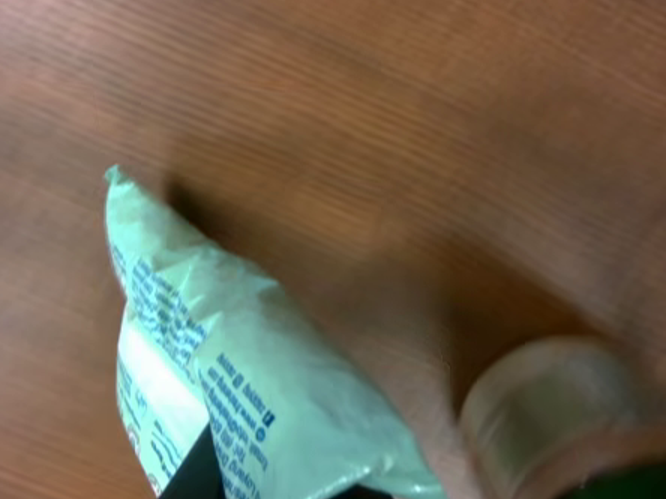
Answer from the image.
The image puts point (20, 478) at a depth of 193 mm.
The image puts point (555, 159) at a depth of 156 mm.
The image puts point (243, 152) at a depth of 154 mm.
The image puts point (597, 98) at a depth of 151 mm.
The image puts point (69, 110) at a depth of 149 mm.
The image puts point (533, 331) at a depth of 173 mm.
